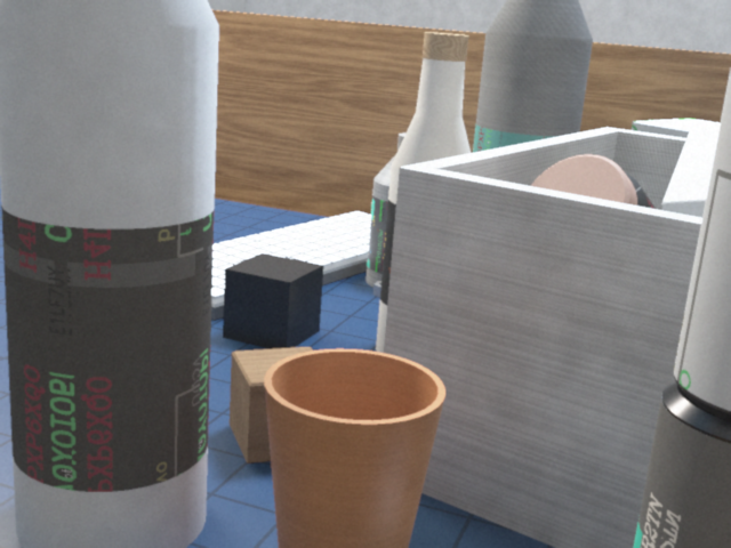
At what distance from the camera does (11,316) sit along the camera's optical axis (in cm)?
37.1

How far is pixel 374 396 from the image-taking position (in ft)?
1.334

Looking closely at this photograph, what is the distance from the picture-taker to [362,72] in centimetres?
106.6

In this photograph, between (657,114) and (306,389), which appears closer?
(306,389)

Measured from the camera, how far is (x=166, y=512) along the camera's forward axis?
39.5cm

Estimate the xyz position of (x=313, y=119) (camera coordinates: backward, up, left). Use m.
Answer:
(-1.104, 0.192, 0.064)

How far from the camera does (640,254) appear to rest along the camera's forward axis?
0.382m

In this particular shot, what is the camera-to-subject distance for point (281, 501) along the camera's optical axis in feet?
1.206

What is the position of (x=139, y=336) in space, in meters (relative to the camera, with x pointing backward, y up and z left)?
(-0.362, -0.025, 0.092)

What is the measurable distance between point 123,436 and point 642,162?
1.463 ft

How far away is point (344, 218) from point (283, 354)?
488 millimetres

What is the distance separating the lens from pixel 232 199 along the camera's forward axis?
46.20 inches

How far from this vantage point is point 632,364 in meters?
0.394

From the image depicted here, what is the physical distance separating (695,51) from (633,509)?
66.1cm

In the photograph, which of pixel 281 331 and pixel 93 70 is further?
pixel 281 331

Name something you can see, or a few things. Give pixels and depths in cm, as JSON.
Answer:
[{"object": "cube", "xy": [272, 301], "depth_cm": 64.1}]

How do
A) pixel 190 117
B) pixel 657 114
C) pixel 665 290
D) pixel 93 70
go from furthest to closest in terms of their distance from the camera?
pixel 657 114 > pixel 665 290 > pixel 190 117 > pixel 93 70

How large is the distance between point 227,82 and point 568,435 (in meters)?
0.829
